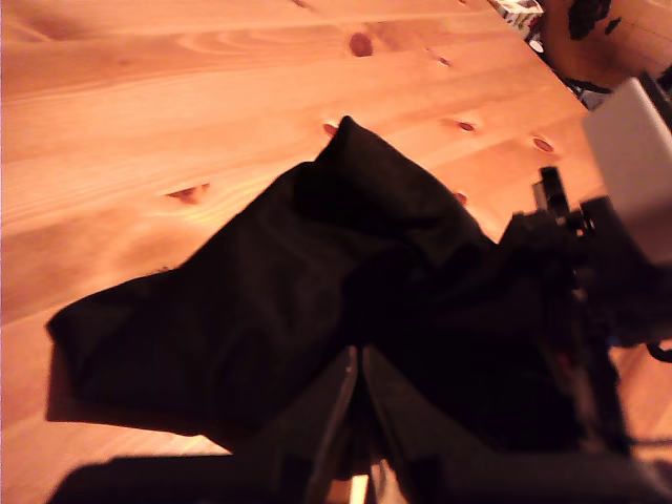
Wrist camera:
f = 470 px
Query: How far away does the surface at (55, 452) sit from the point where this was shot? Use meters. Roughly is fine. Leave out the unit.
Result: 0.21
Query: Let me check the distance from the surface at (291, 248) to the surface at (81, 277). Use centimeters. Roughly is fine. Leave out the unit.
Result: 12
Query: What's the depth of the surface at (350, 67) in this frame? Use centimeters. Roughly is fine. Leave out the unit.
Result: 46
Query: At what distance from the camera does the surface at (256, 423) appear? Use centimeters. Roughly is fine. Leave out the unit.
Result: 25
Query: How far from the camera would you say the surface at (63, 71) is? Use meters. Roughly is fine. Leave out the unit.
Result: 0.32
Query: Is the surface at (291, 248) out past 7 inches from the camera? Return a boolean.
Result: True
